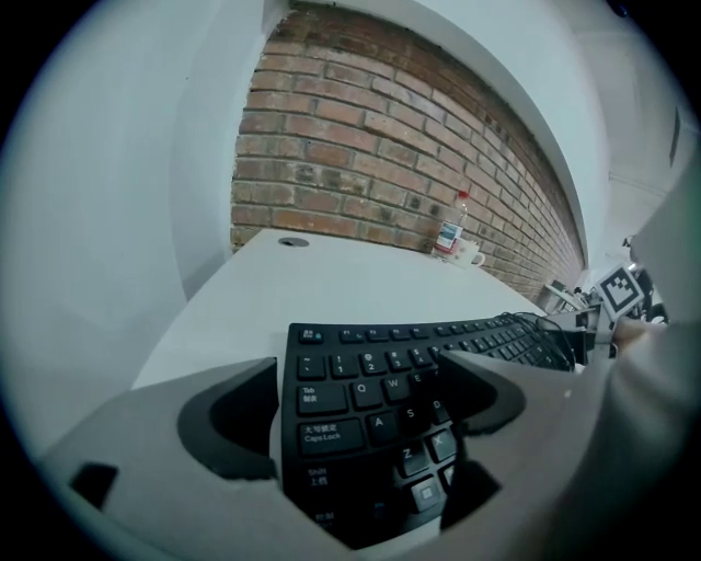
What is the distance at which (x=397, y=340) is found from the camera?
0.11 m

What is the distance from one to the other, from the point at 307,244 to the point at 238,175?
0.26 metres

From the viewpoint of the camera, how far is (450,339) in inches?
4.85

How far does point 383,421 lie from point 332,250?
318 mm

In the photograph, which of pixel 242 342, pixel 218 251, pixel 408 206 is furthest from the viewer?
pixel 408 206

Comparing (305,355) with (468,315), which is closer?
(305,355)

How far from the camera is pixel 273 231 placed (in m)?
0.38

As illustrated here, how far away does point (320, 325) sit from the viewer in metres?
0.11

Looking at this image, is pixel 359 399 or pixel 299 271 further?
pixel 299 271

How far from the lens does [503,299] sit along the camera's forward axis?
34.7cm

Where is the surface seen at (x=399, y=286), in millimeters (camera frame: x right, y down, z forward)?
(78, 12, 274)

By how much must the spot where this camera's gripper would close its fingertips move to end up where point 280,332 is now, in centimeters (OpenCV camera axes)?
(-7.4, -0.5, 3.0)

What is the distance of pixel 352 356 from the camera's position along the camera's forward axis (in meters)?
0.10

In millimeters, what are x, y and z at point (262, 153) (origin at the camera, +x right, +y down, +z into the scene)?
(-216, -298, 307)

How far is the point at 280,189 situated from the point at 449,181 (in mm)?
497

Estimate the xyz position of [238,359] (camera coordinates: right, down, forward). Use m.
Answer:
(-0.087, 0.061, 0.103)

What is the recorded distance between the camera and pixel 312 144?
0.32m

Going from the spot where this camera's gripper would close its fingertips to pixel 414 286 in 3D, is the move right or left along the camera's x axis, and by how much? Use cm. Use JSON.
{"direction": "right", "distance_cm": 10.3}

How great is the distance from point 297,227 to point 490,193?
700 mm

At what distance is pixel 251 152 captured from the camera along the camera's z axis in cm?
29.8

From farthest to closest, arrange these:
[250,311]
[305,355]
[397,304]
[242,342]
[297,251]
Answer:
[297,251] > [397,304] > [250,311] > [242,342] > [305,355]

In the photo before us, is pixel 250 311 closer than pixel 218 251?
Yes

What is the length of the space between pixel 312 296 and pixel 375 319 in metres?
0.08

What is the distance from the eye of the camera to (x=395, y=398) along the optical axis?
3.27 inches

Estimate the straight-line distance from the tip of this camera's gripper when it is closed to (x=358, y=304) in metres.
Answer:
0.10

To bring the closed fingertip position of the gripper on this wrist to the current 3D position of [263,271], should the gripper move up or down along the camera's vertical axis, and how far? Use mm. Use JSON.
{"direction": "up", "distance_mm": 65}

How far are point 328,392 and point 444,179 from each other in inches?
23.26
